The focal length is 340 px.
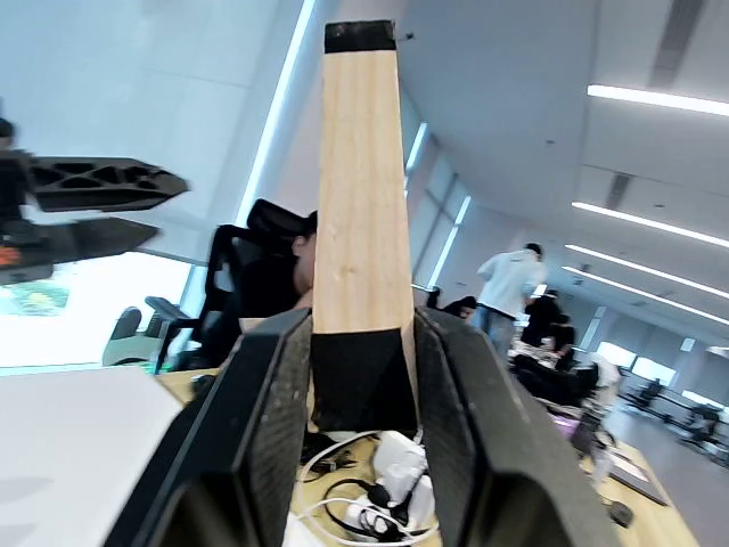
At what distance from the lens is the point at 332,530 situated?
0.501 m

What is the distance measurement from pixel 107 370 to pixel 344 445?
465mm

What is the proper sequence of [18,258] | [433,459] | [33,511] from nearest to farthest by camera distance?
[433,459] < [18,258] < [33,511]

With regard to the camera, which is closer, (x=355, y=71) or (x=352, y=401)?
(x=352, y=401)

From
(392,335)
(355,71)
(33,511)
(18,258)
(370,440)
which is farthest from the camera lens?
(370,440)

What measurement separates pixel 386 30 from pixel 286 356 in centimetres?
13.1

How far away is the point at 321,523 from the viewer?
0.505 m

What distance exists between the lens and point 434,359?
2.92 inches

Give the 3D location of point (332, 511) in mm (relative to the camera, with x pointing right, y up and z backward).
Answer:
(-50, -333, -533)

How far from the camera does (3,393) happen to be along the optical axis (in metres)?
0.483

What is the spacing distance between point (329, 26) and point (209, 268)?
1.394m

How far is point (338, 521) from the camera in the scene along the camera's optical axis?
0.508 metres

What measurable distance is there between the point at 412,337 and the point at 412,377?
10 millimetres

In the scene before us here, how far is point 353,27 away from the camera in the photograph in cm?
13.3

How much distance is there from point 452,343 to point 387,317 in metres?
0.028

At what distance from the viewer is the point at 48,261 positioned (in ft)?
0.629

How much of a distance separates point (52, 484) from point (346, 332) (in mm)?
507

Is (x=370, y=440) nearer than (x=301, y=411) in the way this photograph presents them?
No

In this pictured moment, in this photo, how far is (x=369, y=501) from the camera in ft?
1.810

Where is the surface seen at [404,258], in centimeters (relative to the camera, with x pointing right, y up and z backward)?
(1.2, 1.1, -10.1)

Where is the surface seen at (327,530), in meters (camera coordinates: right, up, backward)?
(-0.053, -0.339, -0.497)

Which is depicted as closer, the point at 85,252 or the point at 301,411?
the point at 301,411

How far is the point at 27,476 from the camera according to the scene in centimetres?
38.6
